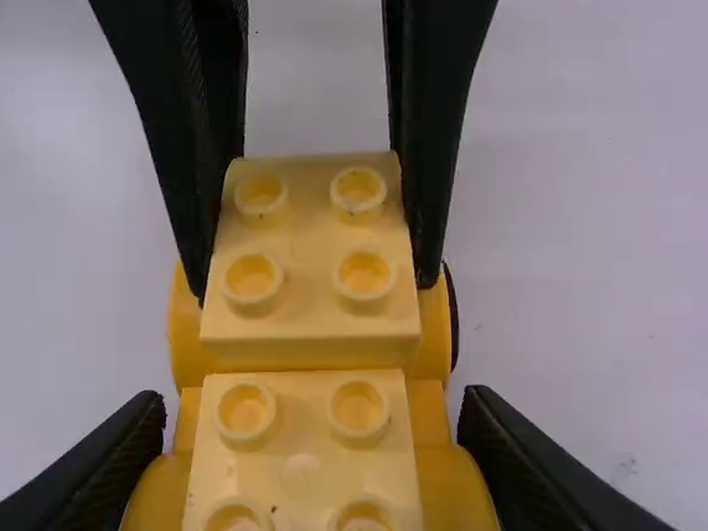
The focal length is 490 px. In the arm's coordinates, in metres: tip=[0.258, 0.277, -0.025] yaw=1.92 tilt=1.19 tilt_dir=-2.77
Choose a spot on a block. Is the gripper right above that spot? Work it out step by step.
Block: at (303, 450)
Spot straight below the gripper: (320, 417)
Gap right in the image ~ -0.001 m
Gap up in the image ~ -0.015 m
Image right, in the arm's axes = (cos(yaw), sin(yaw)) = (cos(1.92), sin(1.92)) = (-0.342, 0.940)
Image up, in the arm's axes = (-sin(yaw), cos(yaw)) = (-0.940, -0.342)
Move = gap right * image right + gap up * image up = -0.001 * (-0.342, 0.940) + (-0.015) * (-0.940, -0.342) = (0.014, 0.004) m
New position = tip + move = (0.258, 0.277) + (0.014, 0.004) = (0.272, 0.281) m
Length of the move = sqrt(0.014**2 + 0.004**2) = 0.015 m
Lined up (within 0.02 m)? 0.015 < 0.02, so yes
